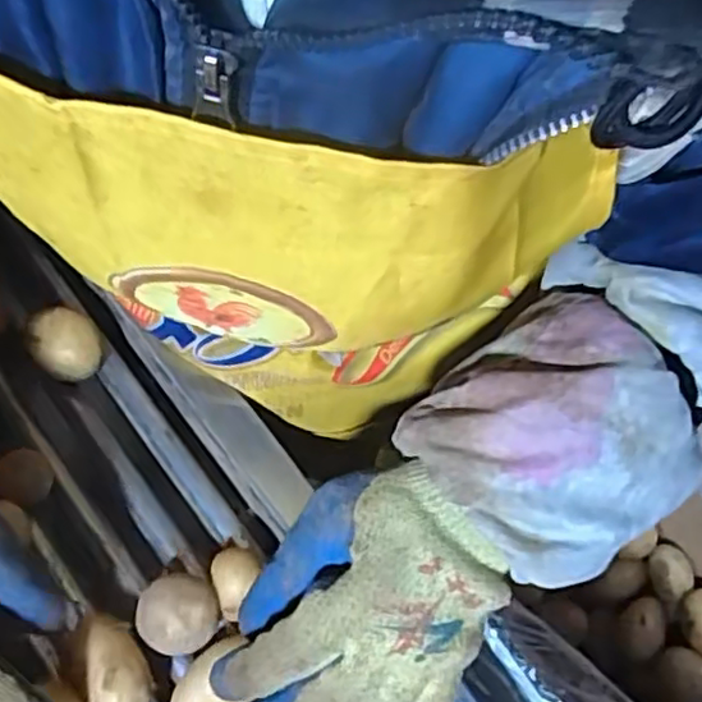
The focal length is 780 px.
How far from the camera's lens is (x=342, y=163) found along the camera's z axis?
200 millimetres

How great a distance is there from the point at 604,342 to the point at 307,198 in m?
0.18

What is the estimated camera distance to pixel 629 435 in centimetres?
33.6

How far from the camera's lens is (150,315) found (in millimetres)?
418

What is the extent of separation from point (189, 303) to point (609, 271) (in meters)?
0.19

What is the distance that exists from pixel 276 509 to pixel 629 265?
23.3 centimetres

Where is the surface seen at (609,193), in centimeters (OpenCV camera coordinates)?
(8.3, -5.1, 25.1)

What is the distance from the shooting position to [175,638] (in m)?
0.42

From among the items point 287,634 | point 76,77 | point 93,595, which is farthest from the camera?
point 93,595

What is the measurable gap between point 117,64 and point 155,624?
314 mm

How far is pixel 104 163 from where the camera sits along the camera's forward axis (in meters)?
0.22

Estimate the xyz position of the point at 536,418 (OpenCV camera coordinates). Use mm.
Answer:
(79, 29, 334)

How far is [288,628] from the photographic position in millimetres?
343

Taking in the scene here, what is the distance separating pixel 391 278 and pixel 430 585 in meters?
0.15

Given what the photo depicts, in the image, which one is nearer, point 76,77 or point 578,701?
point 76,77

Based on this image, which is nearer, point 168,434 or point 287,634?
point 287,634

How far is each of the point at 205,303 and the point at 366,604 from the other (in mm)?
144

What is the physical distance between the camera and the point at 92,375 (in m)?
0.50

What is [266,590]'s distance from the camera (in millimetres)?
371

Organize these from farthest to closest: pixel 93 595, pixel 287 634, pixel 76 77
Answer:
pixel 93 595 > pixel 287 634 > pixel 76 77

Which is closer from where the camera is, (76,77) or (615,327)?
(76,77)

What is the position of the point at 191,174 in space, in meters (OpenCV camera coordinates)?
(-0.044, -0.049, 0.218)

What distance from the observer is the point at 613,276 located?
35.9cm
